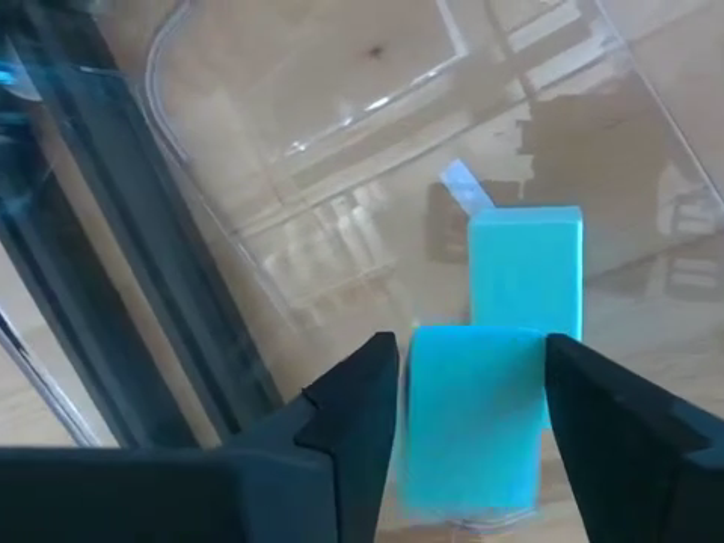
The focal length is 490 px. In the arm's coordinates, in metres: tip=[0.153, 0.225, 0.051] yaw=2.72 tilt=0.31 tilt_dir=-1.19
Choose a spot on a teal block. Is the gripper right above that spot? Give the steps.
Teal block: pixel (475, 423)
Where the gripper would land: (470, 362)
Offset right in the image ≈ 0.001 m
Offset up in the image ≈ -0.013 m
Image right, in the arm's axes = (cos(yaw), sin(yaw)) = (cos(2.72), sin(2.72)) = (-0.912, 0.409)
Image up, in the arm's axes = (-sin(yaw), cos(yaw)) = (-0.409, -0.912)
Move = offset right × image right + offset up × image up = 0.001 × (-0.912, 0.409) + (-0.013) × (-0.409, -0.912) = (0.004, 0.012) m
Target = tip + move = (0.153, 0.225) + (0.004, 0.012) = (0.157, 0.237) m
Distance to move = √(0.004² + 0.012²) = 0.013 m
Lined up (within 0.02 m)? 0.013 < 0.02, so yes
